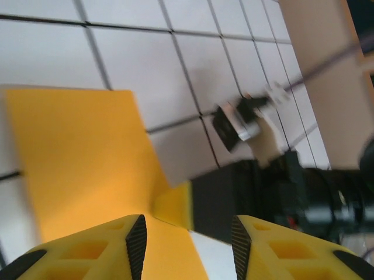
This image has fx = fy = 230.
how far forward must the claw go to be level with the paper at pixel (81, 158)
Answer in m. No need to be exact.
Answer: Roughly 0.07 m.
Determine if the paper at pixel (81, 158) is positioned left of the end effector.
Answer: yes
